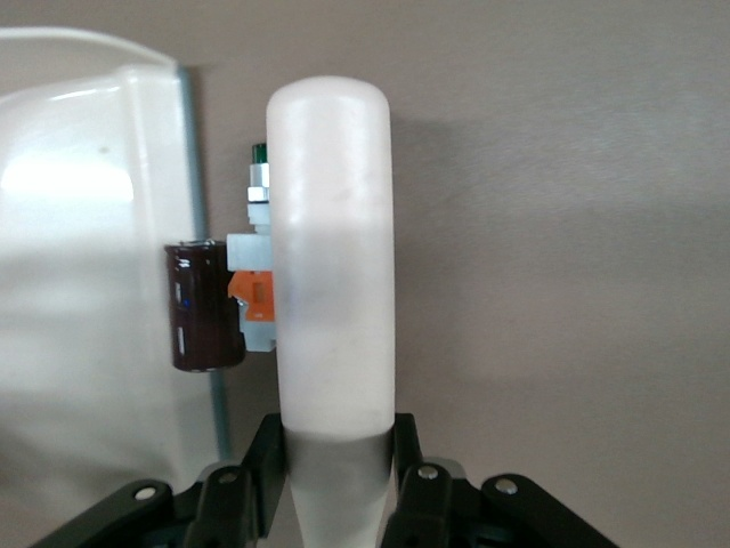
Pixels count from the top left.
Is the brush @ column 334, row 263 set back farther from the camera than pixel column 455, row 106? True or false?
false

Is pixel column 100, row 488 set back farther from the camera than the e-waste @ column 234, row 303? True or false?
true

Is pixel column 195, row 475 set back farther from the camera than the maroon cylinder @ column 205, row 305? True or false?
true

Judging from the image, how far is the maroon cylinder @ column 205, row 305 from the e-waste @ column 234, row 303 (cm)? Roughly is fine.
1

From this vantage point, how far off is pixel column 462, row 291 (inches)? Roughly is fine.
8

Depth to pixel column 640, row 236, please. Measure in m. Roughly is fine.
0.18

